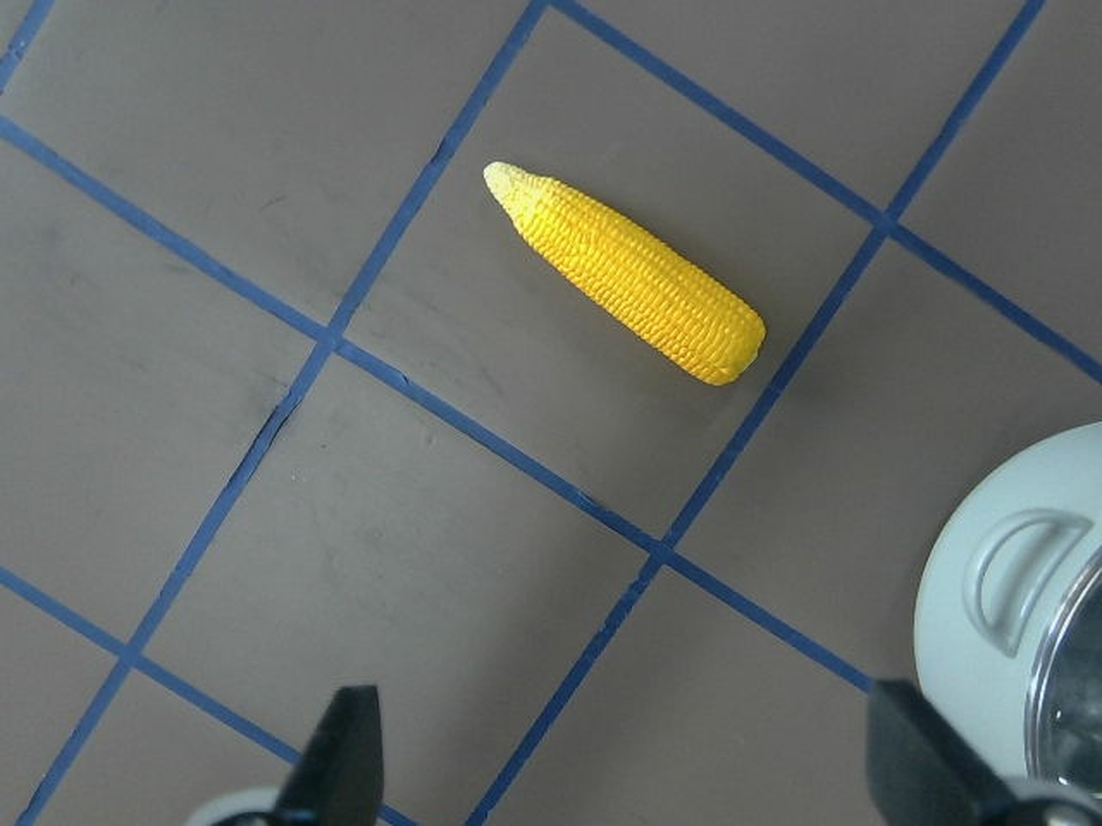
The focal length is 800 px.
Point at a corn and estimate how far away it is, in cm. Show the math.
Pixel: (651, 291)
Edge pixels: (486, 168), (751, 362)
Span in pixels = sqrt((751 - 486)^2 + (362 - 168)^2) = 328 px
Actual span: about 18.3 cm
Distance = focal length * actual span / span in pixels = 800 * 18.3 / 328 = 44.6 cm
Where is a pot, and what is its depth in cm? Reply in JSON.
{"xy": [1008, 610], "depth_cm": 38.0}
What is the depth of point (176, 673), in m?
0.50
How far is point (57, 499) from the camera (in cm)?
48.8
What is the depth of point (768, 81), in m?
0.46
